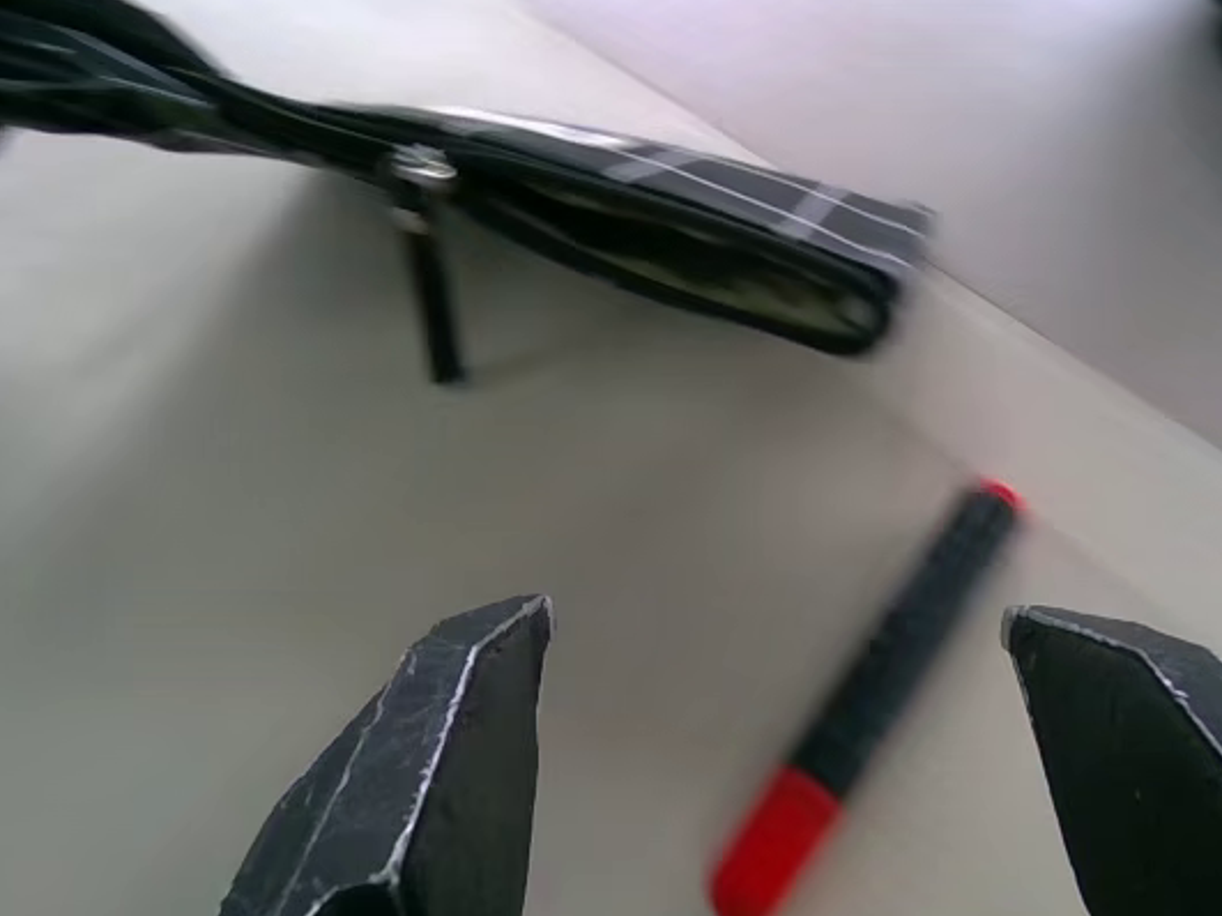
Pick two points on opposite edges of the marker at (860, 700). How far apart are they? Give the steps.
Actual size: about 1.5 cm
Opposite edges: (837, 685), (894, 723)
Apparent size = sqrt((894 - 837)^2 + (723 - 685)^2) = 69 px
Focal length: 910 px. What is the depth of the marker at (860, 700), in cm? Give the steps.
Distance = focal length * actual size / apparent size = 910 * 1.5 / 69 = 19.8 cm
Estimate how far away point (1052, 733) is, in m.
0.093
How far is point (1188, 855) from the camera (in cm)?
6.8
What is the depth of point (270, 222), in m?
0.271
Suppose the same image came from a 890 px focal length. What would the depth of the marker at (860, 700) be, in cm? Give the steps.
Distance = focal length * actual size / apparent size = 890 * 1.5 / 69 = 19.3 cm
